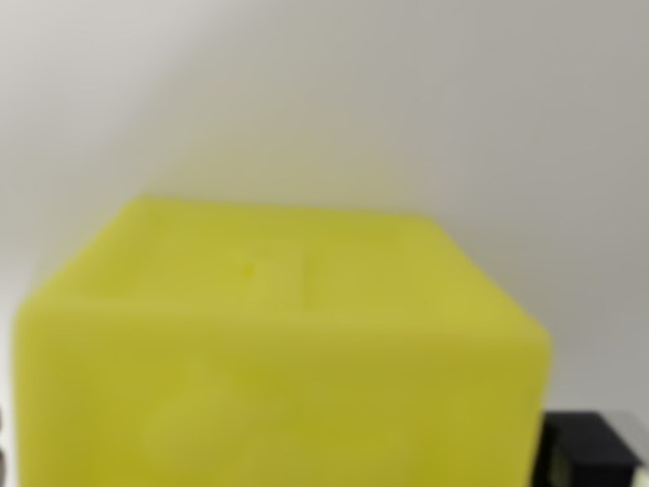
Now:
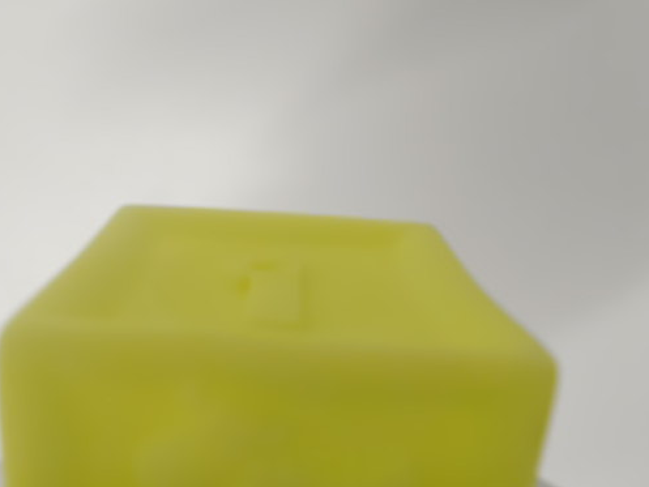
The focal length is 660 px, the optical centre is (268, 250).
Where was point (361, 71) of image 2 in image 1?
[488, 99]
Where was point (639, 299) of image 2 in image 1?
out of view
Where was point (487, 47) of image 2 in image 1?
out of view
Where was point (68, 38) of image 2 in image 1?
out of view
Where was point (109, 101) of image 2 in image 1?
out of view
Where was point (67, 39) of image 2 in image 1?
out of view
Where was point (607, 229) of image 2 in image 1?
out of view
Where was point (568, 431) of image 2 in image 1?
out of view
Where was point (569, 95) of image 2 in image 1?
out of view
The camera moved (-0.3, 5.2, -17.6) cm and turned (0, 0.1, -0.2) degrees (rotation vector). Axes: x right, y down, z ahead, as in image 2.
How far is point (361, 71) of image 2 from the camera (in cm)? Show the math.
In image 1: (488, 99)
Lens distortion: small
Corrected for the turn = (488, 99) rotated by (0, -0.1, 0.2) degrees = (487, 100)
Shift in x = 487 - 361 = 126 px
Pixels from centre = 487 - 268 = 219 px
Depth = (focal length * move right - pixels from centre * move ahead) / shift = (660 * (-0.3) - 219 * (-17.6)) / 126 = (-198 - (-3854.4)) / 126 = 3656.4 / 126 = 29.0 cm
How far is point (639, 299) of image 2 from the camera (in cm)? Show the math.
In image 1: out of view, so can't triangulate
Depth by eye: about 31.6 cm
